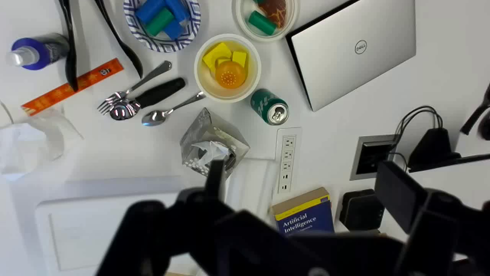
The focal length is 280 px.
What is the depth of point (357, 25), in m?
0.697
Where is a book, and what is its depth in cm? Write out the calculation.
Position in the image: (306, 219)
Opposite edges: (273, 215), (331, 209)
Size in pixels = sqrt((331 - 273)^2 + (215 - 209)^2) = 58 px
Actual size: about 19.4 cm
Distance = focal length * actual size / size in pixels = 280 * 19.4 / 58 = 93.7 cm
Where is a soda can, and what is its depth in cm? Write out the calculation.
Position in the image: (267, 106)
Opposite edges: (262, 118), (277, 96)
Size in pixels = sqrt((277 - 262)^2 + (118 - 96)^2) = 27 px
Actual size: about 6.2 cm
Distance = focal length * actual size / size in pixels = 280 * 6.2 / 27 = 64.3 cm
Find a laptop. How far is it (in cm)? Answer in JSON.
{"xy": [352, 55], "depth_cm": 72.9}
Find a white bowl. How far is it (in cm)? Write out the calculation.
Position in the image: (226, 94)
Opposite edges: (227, 33), (227, 102)
Size in pixels = 102 - 33 = 69 px
Actual size: about 15.0 cm
Distance = focal length * actual size / size in pixels = 280 * 15.0 / 69 = 60.9 cm
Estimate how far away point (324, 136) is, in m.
0.852
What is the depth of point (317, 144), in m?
0.856
